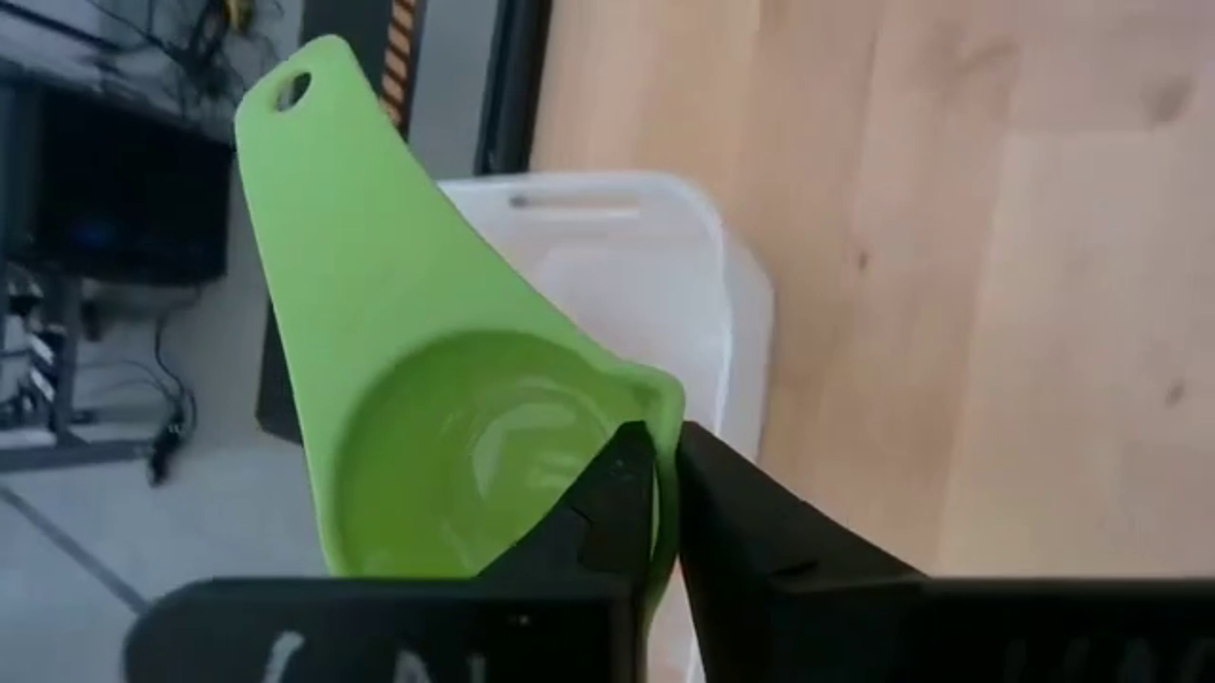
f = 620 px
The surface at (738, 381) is 0.02 m above the table.
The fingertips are 0.14 m off the table.
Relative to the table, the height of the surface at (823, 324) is 0.00 m.
